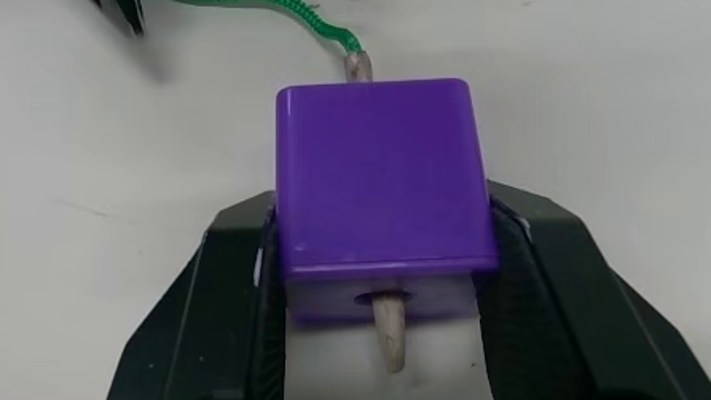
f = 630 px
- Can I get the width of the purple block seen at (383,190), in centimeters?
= 2.9
